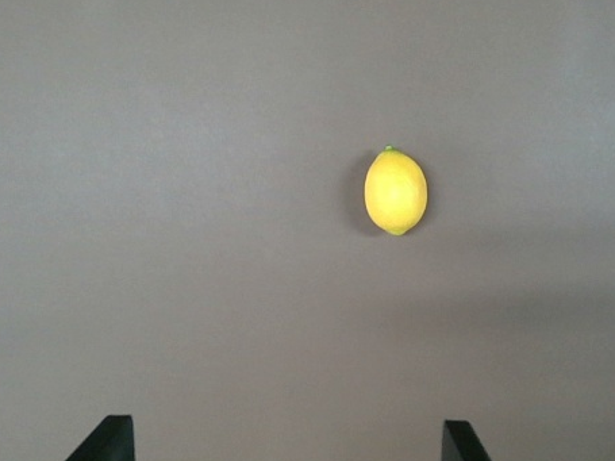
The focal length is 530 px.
<question>Estimate the distance from the camera to the spot at pixel 335,441. (in millimetres)</question>
<answer>611 millimetres</answer>
<question>The spot at pixel 76,38 is how far from the camera, in millimetres?</question>
<answer>592 millimetres</answer>
<question>Length of the straight line joining the spot at pixel 491,16 and the spot at pixel 76,38, in millimetres?</question>
<answer>456 millimetres</answer>
<question>Quick one: depth of the spot at pixel 415,239, in millimetres?</question>
<answer>589 millimetres</answer>
<question>Along the viewing direction, how far away is the spot at pixel 391,127, in millimetres?</question>
<answer>582 millimetres</answer>
<question>The spot at pixel 300,303 and the spot at pixel 406,133: distance, in millimetres?</question>
<answer>225 millimetres</answer>
